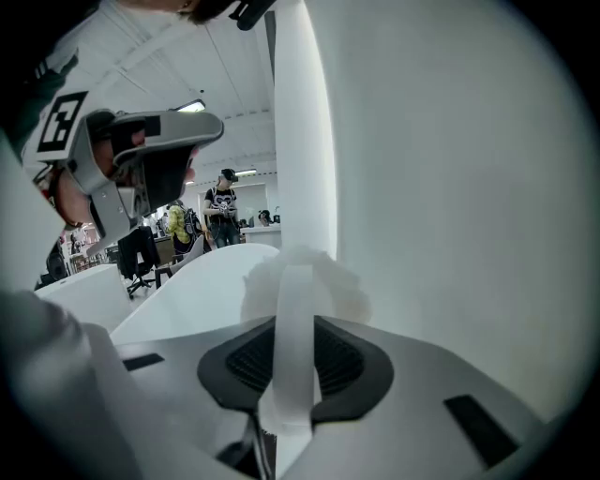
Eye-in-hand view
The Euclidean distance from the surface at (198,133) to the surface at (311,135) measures 369mm.
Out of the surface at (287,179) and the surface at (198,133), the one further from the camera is the surface at (287,179).
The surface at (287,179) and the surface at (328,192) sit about 127mm from each other.
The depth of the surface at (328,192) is 396mm.
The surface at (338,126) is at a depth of 292mm.
